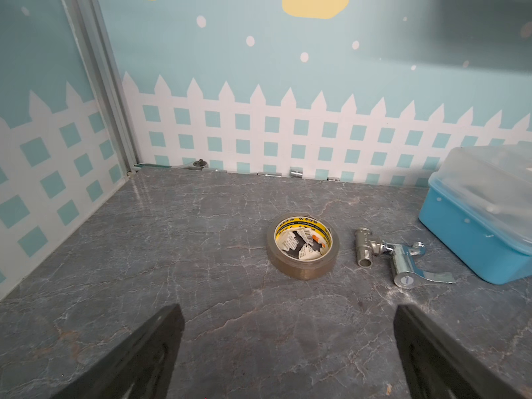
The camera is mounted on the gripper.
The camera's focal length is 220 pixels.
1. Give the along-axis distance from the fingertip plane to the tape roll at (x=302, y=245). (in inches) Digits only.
7.0
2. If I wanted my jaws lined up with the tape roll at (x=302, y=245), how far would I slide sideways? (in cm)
2.5 to the right
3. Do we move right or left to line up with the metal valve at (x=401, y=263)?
right
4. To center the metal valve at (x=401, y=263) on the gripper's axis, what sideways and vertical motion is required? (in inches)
5.8 to the right, 4.4 down
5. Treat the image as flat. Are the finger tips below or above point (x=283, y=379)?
above
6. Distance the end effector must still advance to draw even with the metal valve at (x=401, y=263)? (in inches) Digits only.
5.9
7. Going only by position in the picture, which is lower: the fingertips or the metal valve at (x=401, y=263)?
the fingertips
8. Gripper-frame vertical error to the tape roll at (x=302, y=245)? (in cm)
10.7 down
